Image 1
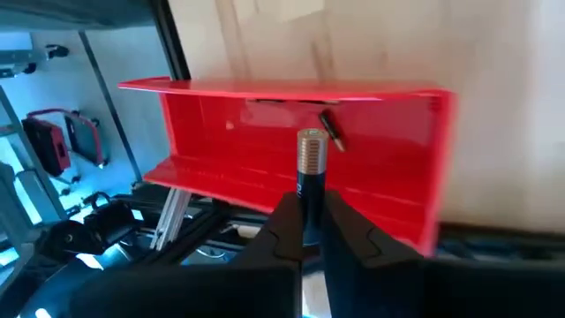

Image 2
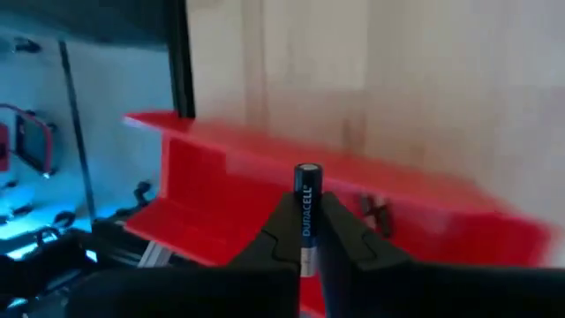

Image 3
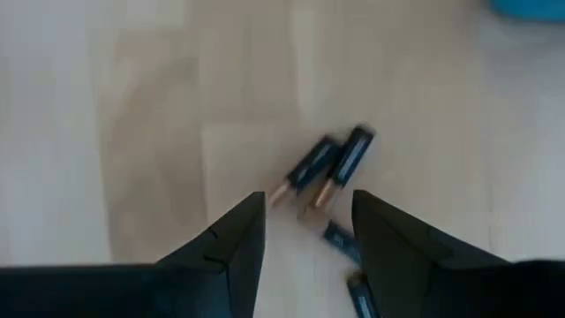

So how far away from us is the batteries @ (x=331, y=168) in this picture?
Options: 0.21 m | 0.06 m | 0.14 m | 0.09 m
0.14 m
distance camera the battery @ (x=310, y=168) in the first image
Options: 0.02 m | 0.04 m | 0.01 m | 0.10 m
0.10 m
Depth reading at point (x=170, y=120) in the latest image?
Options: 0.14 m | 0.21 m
0.14 m
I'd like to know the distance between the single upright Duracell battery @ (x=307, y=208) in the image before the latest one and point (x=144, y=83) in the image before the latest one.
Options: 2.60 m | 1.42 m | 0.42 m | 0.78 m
1.42 m
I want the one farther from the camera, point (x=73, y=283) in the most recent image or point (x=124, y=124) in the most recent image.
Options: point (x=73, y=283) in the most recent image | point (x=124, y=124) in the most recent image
point (x=124, y=124) in the most recent image
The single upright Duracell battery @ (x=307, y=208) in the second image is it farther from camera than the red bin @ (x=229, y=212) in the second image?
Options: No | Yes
No
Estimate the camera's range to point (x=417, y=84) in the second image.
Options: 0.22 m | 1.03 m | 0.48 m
0.22 m
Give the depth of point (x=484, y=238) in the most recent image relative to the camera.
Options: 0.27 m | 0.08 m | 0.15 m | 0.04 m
0.15 m
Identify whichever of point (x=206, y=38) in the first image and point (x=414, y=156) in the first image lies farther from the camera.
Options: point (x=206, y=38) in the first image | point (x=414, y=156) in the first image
point (x=206, y=38) in the first image
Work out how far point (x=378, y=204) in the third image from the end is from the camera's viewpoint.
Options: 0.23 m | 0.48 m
0.23 m
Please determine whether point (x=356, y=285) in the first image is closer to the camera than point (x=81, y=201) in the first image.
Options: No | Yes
Yes
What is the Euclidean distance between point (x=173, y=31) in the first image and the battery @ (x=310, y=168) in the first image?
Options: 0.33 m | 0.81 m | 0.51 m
0.33 m
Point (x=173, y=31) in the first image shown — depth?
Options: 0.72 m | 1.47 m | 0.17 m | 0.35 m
0.35 m
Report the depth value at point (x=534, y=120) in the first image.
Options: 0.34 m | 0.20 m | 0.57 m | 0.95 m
0.20 m
